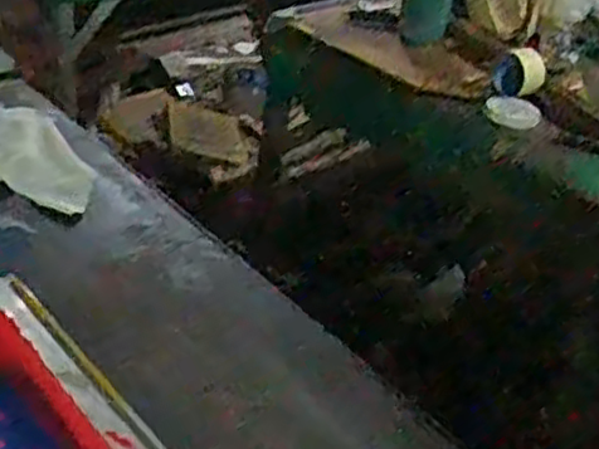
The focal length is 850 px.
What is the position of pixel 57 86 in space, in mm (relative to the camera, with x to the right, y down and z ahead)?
(-598, -342, 2099)

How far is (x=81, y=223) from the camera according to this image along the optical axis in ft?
3.36

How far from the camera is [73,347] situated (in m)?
0.80

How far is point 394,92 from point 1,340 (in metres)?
0.98

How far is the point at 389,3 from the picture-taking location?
1.71 metres

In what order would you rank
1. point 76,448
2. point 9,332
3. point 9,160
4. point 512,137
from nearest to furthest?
point 76,448, point 9,332, point 9,160, point 512,137

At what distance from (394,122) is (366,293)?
345mm

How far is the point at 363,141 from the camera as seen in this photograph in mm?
1655

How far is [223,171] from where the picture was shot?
2814 mm

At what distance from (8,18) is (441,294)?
1254 mm

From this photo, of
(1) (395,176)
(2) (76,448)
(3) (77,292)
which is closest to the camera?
(2) (76,448)

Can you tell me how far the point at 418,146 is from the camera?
5.132ft

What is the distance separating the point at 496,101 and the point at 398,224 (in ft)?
1.02

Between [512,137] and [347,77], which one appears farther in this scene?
[347,77]

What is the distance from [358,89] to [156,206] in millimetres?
697

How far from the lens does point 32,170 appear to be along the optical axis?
111.0 cm

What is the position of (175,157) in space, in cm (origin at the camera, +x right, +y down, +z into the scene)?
(-42.3, -22.8, 290.4)

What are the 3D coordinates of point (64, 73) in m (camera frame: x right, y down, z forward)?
(-0.575, -0.371, 2.086)

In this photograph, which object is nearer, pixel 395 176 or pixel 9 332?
pixel 9 332

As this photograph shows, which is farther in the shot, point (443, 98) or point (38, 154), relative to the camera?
point (443, 98)

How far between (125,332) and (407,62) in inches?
39.69

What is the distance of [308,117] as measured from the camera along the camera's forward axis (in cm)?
175.6

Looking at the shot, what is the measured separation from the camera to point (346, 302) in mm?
1702
